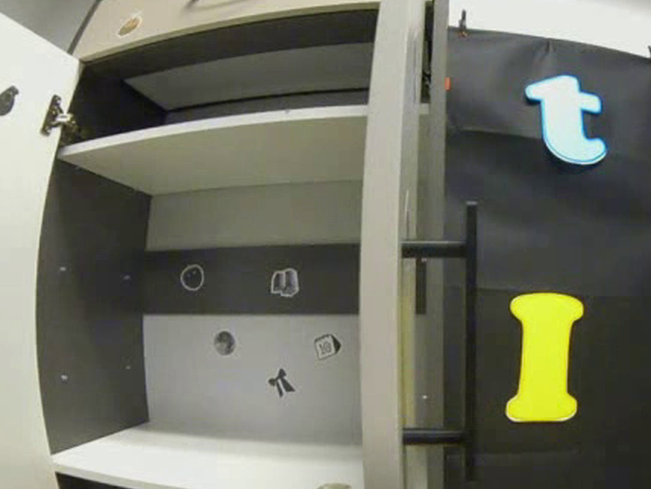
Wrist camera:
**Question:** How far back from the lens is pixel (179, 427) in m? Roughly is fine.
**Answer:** 0.72

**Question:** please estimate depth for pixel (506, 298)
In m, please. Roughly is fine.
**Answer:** 1.01

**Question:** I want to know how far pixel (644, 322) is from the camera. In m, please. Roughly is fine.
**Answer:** 0.93

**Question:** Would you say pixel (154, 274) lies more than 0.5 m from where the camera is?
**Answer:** Yep

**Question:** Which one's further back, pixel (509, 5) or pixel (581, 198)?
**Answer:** pixel (509, 5)

